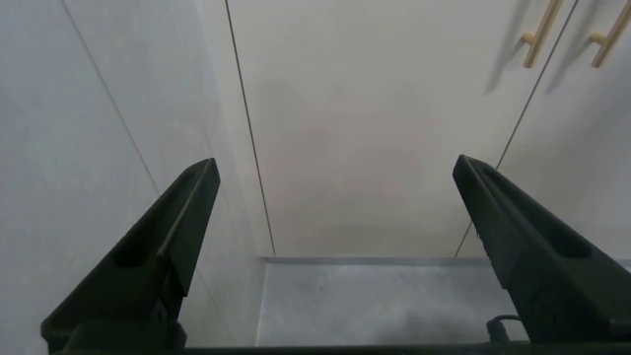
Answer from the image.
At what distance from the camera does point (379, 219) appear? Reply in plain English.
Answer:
It's about 61 centimetres away.
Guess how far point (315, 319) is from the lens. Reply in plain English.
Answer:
Roughly 68 centimetres from the viewpoint.
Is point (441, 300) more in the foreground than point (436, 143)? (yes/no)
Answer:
no
